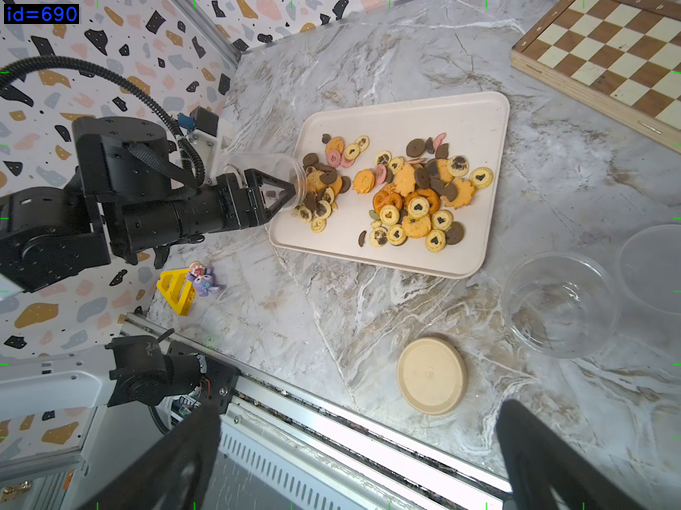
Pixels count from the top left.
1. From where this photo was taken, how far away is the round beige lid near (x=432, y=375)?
It's about 33.4 centimetres away.
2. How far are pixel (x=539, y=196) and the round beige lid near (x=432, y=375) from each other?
The distance is about 24.6 centimetres.
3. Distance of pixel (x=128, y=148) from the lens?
Around 27.1 centimetres.
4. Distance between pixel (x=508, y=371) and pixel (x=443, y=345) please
Looks like 7.5 centimetres.
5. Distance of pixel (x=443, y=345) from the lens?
Roughly 33.7 centimetres from the viewpoint.
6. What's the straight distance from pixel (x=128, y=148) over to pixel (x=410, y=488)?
Somewhere around 44.3 centimetres.
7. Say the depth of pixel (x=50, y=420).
63.4 centimetres, roughly.
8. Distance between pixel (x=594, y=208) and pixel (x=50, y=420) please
My estimate is 101.4 centimetres.
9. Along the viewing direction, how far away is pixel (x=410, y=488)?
Depth: 33.1 centimetres.
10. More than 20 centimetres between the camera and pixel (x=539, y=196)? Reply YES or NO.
YES
